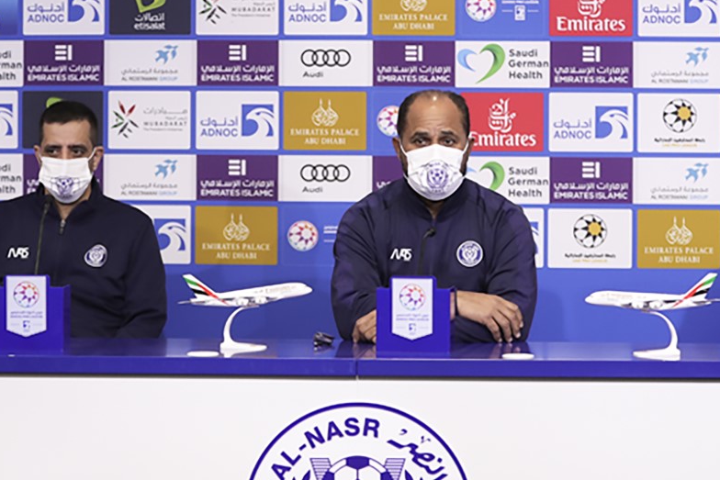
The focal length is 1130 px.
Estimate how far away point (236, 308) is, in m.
2.61
